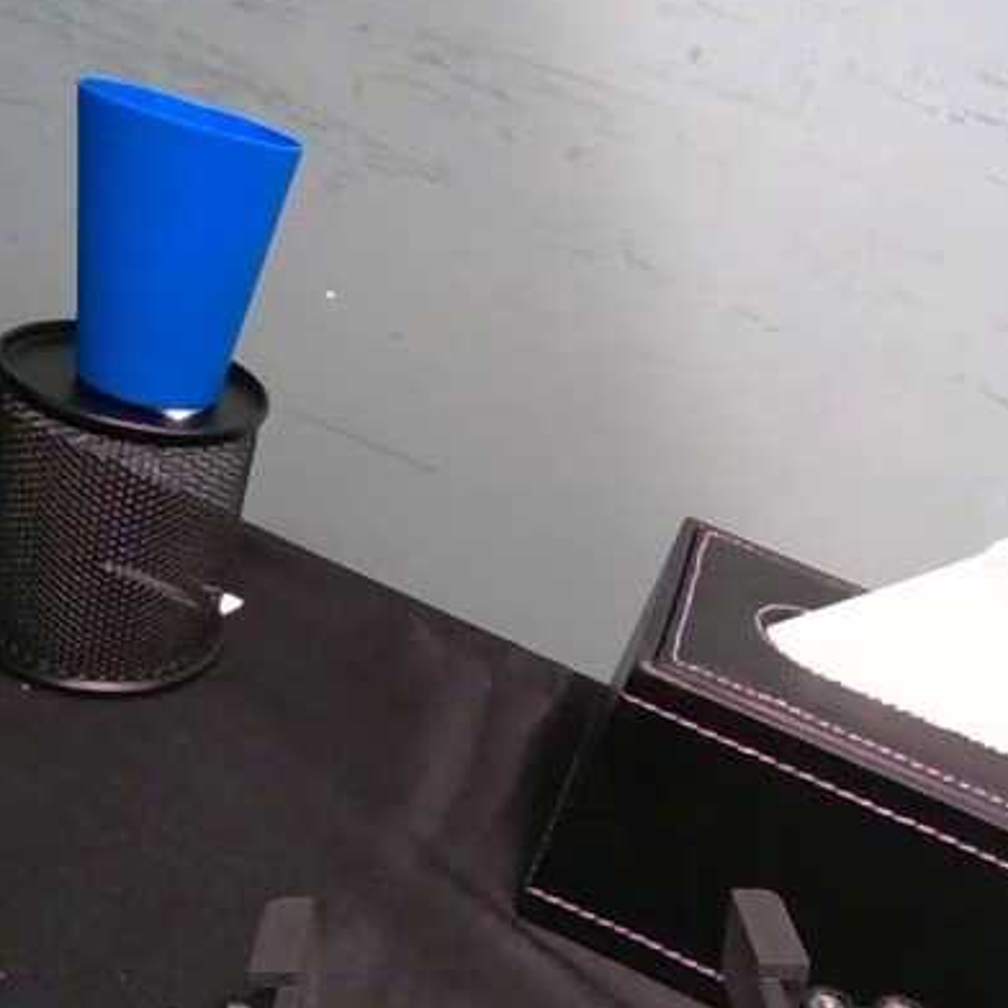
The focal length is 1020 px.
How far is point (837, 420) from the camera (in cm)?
61.8
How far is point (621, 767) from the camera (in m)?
0.276
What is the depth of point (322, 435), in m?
0.743
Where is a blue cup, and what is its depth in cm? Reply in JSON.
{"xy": [183, 181], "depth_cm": 26.7}
